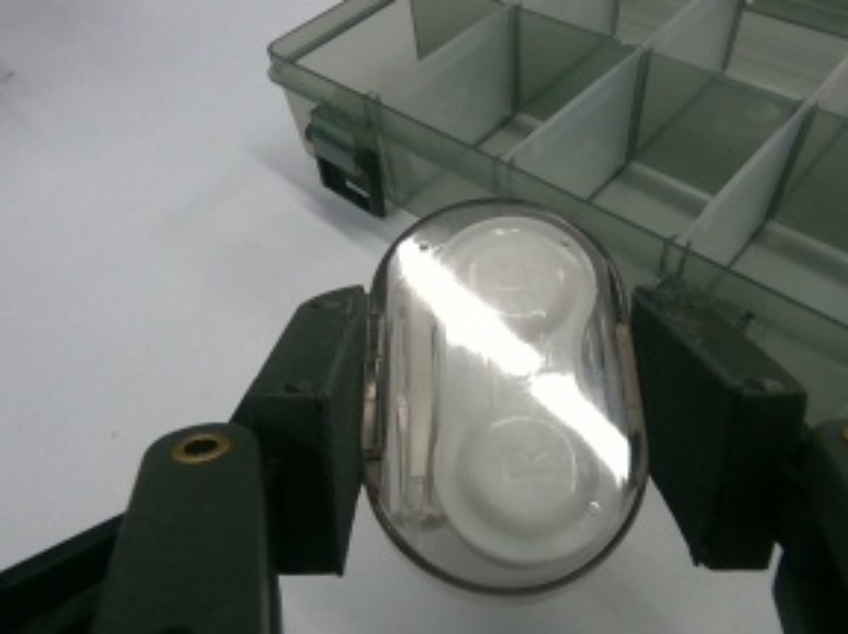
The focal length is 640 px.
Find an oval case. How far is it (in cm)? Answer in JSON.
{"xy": [503, 397], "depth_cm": 9.3}
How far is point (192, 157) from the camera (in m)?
0.240
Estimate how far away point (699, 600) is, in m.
0.133
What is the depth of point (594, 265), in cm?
9.9
